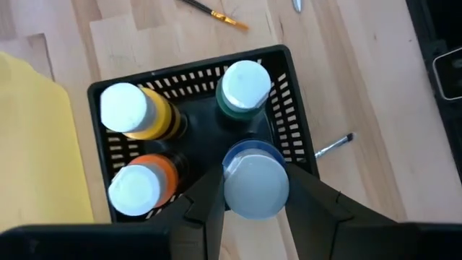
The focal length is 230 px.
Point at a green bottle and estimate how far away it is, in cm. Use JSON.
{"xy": [244, 91], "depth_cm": 12.6}
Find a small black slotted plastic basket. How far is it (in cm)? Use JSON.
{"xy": [289, 144], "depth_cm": 20.0}
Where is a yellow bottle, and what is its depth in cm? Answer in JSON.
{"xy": [133, 112], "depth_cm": 12.3}
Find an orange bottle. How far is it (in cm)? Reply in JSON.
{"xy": [141, 188], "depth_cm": 12.2}
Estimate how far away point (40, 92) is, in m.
0.221
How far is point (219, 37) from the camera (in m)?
0.231
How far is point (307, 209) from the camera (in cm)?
7.6
